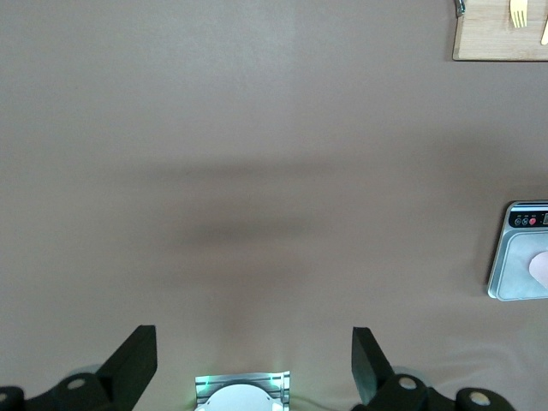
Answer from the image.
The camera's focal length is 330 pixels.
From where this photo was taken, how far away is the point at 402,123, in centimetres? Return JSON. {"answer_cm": 53.9}
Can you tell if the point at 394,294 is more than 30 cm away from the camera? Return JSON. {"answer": true}
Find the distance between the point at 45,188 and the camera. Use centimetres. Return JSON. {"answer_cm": 51.7}
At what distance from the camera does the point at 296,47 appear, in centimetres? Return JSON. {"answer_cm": 48.7}
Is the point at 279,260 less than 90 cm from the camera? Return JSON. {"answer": true}
